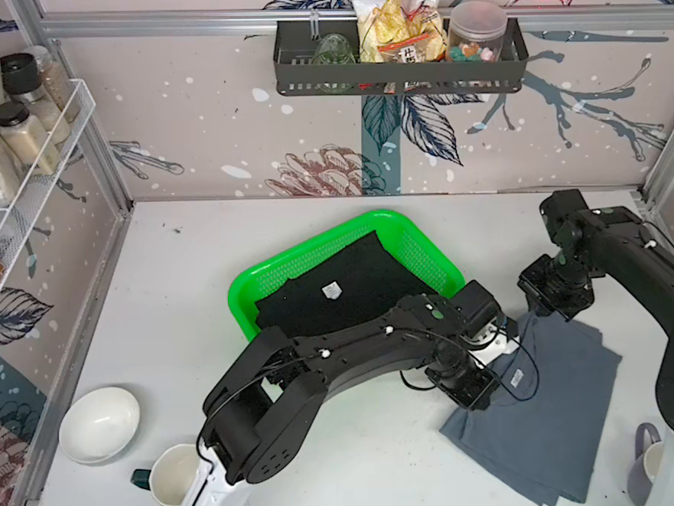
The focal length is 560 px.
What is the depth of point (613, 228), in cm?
68.6
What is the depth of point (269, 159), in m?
1.211
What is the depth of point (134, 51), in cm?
102.1
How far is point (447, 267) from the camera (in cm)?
99.8
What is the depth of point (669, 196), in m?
1.239
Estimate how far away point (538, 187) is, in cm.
128.3
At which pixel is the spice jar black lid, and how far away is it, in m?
(21, 71), 0.799 m
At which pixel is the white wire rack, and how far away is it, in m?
(53, 147), 0.824 m
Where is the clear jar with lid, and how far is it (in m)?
(480, 27), 0.829 m
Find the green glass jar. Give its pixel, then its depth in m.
(335, 47), 0.913 m
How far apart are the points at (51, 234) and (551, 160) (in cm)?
103.2
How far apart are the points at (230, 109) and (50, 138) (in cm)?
38.2
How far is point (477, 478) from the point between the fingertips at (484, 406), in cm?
10.7
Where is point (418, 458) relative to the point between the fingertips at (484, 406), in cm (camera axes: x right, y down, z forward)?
-10.4, 8.0, -0.1
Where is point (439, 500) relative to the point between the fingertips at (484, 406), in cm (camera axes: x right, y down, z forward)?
-7.6, 12.8, -4.0
